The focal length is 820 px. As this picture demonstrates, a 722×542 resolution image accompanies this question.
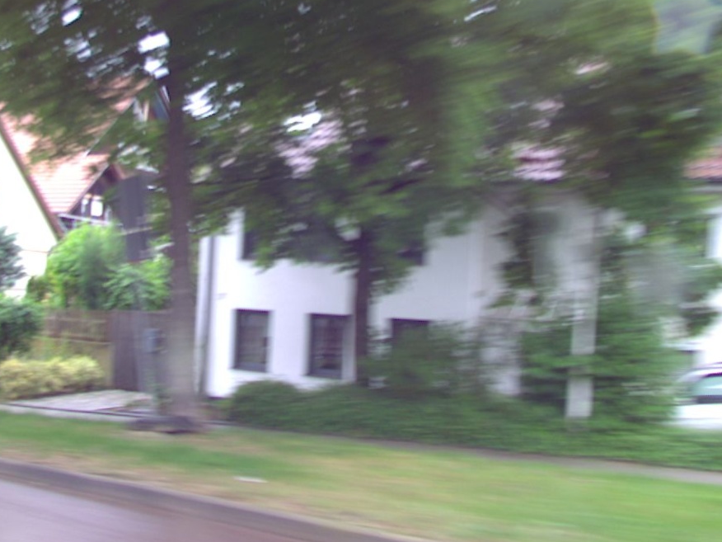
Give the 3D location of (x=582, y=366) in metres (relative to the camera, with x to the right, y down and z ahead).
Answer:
(2.88, 1.24, 11.23)

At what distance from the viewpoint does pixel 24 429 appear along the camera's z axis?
894 centimetres

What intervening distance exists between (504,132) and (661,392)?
381cm

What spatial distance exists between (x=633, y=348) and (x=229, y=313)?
10.6 metres

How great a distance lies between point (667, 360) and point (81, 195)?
28836 millimetres

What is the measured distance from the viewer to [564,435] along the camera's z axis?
441 inches

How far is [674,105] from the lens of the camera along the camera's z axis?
30.2 feet

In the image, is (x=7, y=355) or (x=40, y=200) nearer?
(x=7, y=355)

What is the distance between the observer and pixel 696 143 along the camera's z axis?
35.8 feet

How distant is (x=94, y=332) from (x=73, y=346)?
628 millimetres

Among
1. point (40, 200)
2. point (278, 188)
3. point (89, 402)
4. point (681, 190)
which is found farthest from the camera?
point (40, 200)

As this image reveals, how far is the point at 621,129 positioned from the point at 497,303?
14.2ft

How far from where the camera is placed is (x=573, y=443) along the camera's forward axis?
11027mm

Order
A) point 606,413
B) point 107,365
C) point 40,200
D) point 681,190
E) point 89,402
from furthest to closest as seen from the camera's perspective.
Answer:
point 40,200 > point 107,365 > point 89,402 > point 606,413 > point 681,190

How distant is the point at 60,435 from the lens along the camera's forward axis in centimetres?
854

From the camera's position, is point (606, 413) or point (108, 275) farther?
point (108, 275)

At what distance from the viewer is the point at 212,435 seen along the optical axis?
8.66m

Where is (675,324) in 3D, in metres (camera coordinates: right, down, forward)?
(4.01, 0.69, 11.14)

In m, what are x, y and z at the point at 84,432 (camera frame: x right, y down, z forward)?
(-3.02, 1.71, 8.62)

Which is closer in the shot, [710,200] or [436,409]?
[710,200]

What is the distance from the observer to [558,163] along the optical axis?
17099 mm

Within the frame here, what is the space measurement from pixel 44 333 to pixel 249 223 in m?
8.76

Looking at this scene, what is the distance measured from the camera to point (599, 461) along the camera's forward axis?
10596mm
